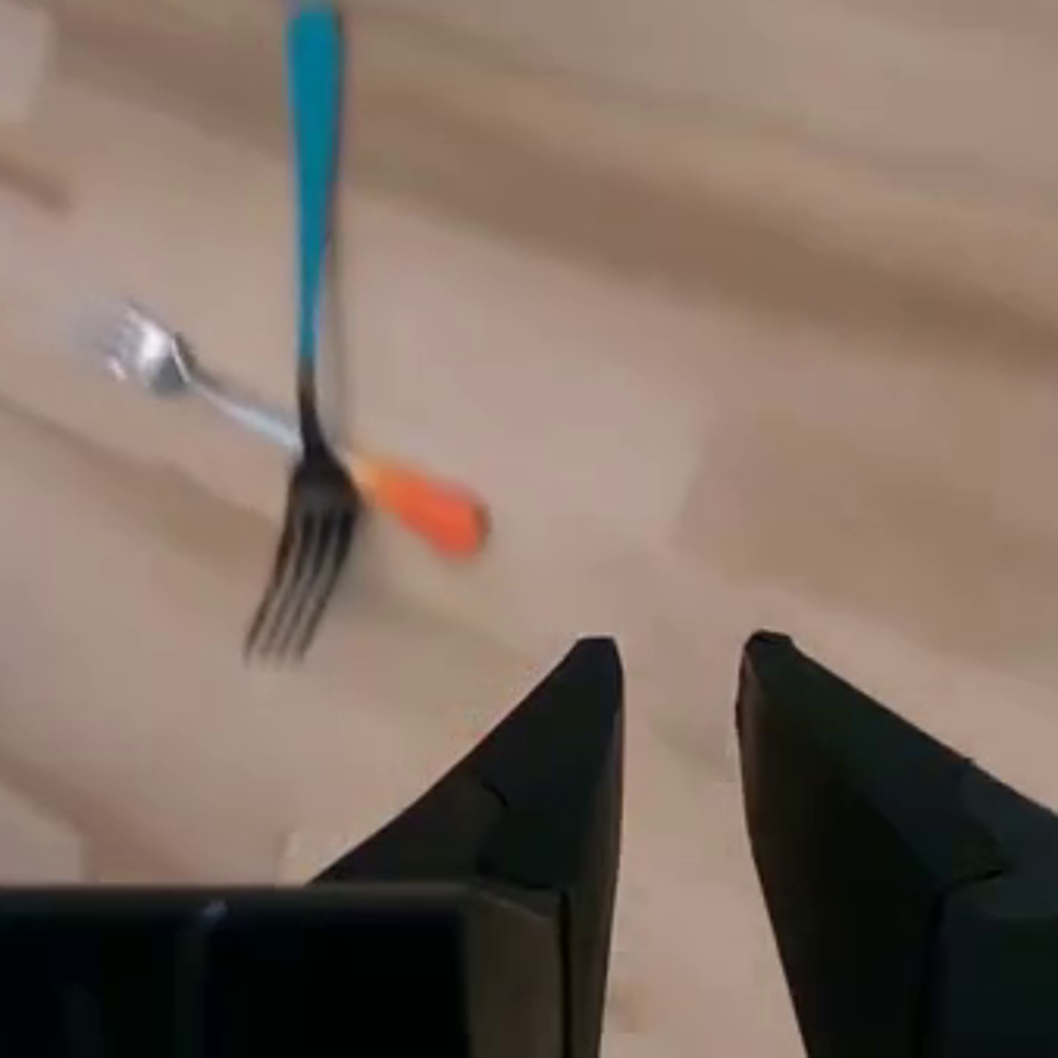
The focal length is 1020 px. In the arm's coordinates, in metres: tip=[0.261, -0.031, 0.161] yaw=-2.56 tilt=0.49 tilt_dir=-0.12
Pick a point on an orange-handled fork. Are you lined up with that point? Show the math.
Orange-handled fork: at (436, 508)
Where the gripper would land: (877, 541)
Error right in the picture ≈ -0.128 m
Error up in the picture ≈ 0.006 m
Picture right, in the arm's axes = (cos(yaw), sin(yaw)) = (cos(-2.56), sin(-2.56)) = (-0.836, -0.549)
Picture up, in the arm's axes = (-sin(yaw), cos(yaw)) = (0.549, -0.836)
Move = error right * picture right + error up * picture up = -0.128 * (-0.836, -0.549) + 0.006 * (0.549, -0.836) = (0.110, 0.065) m
Target = tip + move = (0.261, -0.031) + (0.110, 0.065) = (0.371, 0.034) m
Length of the move = sqrt(0.110^2 + 0.065^2) = 0.128 m
Lined up (within 0.02 m)? 0.128 >= 0.02, so no
